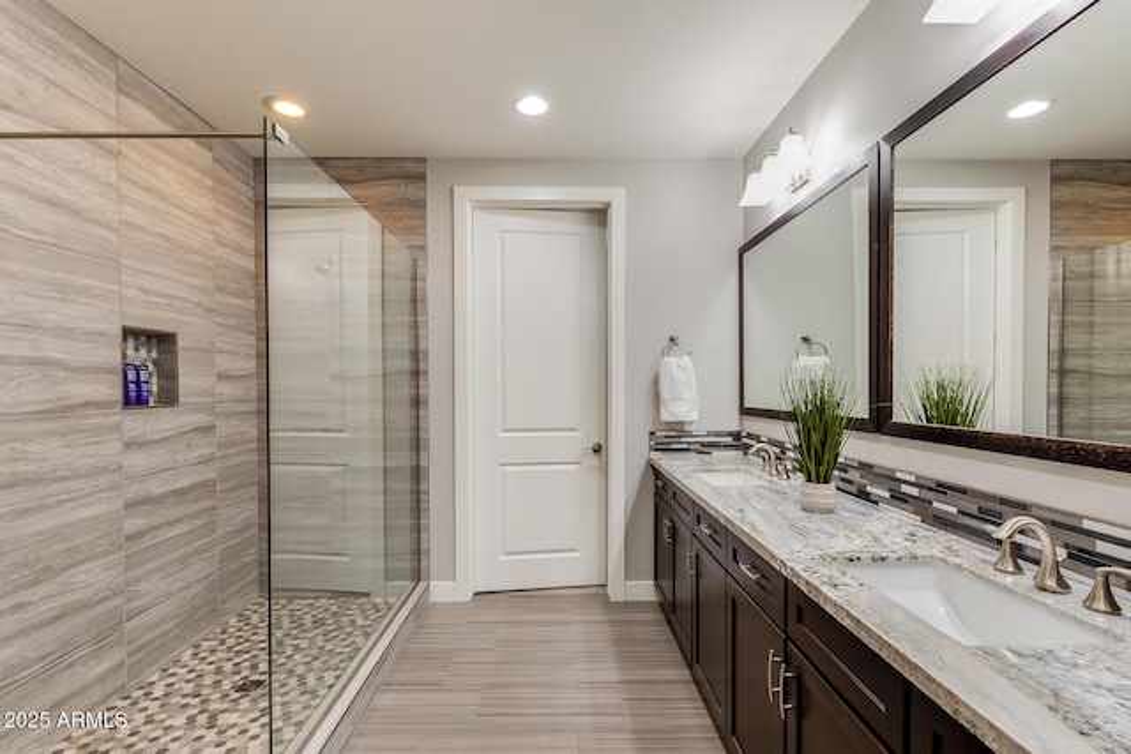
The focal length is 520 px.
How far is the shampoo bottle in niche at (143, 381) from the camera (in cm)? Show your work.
Opposite edges: (142, 363), (145, 405)
Physical span ≈ 18.2 cm
Span in the image = √((145 − 142)² + (405 − 363)²) = 42 px
Distance from the camera = focal length × physical span / span in the image = 520 × 18.2 / 42 = 225.3 cm
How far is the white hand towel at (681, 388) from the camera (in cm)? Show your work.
Opposite edges: (676, 355), (681, 423)
Physical span ≈ 38.4 cm
Span in the image = √((681 − 676)² + (423 − 355)²) = 68 px
Distance from the camera = focal length × physical span / span in the image = 520 × 38.4 / 68 = 293.6 cm
